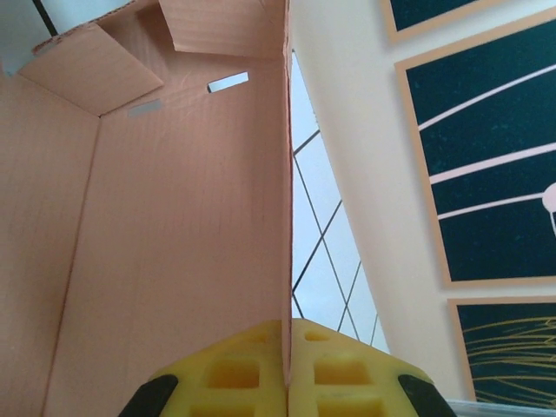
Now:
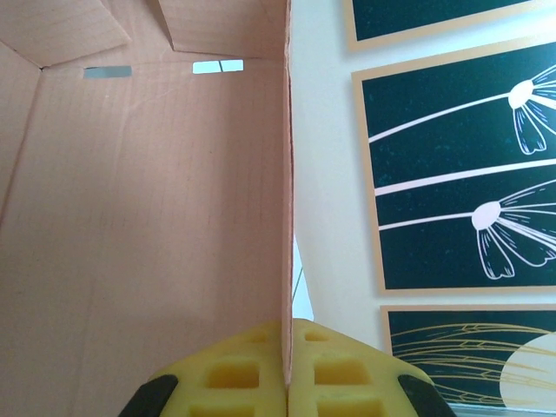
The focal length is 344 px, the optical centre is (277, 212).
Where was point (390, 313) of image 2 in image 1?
[459, 307]
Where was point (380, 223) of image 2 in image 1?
[438, 212]
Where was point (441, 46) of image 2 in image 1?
[487, 22]
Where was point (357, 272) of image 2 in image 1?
[419, 265]
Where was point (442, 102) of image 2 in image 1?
[494, 80]
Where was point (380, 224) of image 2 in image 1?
[438, 213]
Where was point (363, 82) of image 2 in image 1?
[407, 71]
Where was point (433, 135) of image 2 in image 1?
[488, 115]
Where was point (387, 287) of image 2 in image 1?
[452, 280]
